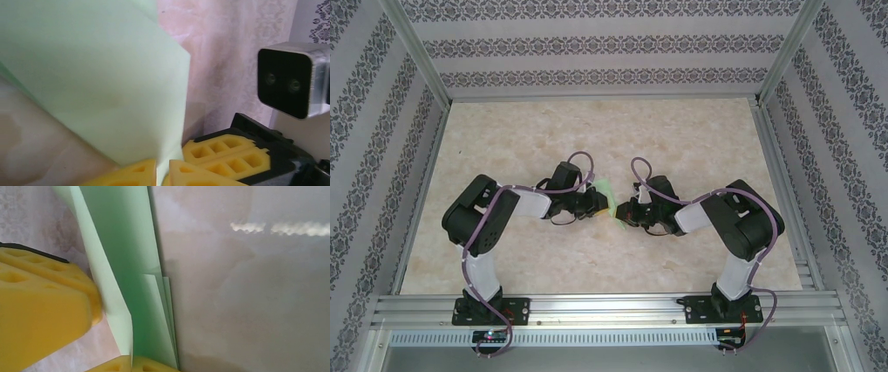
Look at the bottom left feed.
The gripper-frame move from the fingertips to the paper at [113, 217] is 1 centimeter left, 5 centimeters up and 2 centimeters forward.
